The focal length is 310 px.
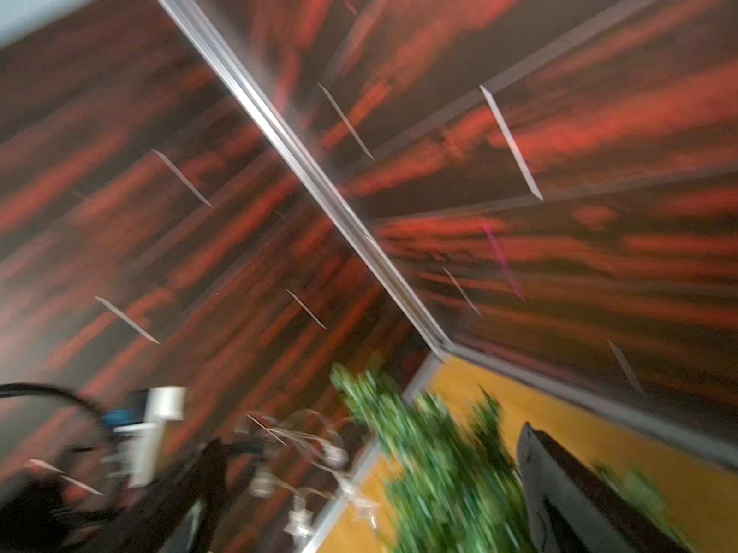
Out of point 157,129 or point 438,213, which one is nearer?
point 438,213

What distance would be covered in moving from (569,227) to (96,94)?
0.74 m

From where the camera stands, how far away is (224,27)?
53.8cm

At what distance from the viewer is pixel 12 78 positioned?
0.48 metres

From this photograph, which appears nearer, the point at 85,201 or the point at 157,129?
the point at 85,201

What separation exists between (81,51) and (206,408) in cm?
62.8

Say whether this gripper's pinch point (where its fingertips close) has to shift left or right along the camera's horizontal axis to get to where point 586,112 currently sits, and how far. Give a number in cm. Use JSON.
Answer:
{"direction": "right", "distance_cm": 16.6}

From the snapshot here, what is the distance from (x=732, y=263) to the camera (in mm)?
241

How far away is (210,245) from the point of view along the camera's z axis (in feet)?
2.01

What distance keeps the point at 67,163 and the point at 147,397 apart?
450 millimetres

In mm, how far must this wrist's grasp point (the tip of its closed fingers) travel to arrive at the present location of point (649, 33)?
269

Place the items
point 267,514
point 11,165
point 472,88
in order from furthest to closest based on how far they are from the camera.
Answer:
point 267,514 > point 11,165 > point 472,88

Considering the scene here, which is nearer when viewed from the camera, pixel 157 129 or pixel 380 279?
pixel 157 129

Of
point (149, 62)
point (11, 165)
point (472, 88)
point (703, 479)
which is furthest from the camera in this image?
point (149, 62)

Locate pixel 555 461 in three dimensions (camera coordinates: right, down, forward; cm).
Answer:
(5.0, 4.6, 8.3)

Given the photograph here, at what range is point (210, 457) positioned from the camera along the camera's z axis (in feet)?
0.30

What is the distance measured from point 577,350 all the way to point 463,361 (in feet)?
1.02

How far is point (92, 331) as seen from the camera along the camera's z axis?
0.53 metres

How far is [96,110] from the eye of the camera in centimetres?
52.6

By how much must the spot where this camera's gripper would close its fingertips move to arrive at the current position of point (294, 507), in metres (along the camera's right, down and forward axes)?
(-0.173, 0.448, 0.622)

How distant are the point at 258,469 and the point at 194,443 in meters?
0.40

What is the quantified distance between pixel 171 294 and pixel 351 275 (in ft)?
1.23

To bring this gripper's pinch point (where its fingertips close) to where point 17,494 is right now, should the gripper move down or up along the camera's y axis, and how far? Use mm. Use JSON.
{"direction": "down", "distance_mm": 99}

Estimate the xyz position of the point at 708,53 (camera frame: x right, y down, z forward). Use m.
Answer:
(0.195, -0.120, 0.176)

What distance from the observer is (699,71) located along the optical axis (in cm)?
18.3

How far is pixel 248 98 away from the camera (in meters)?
0.61

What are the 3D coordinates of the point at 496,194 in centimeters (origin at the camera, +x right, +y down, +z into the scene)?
(14.7, -8.7, 35.4)
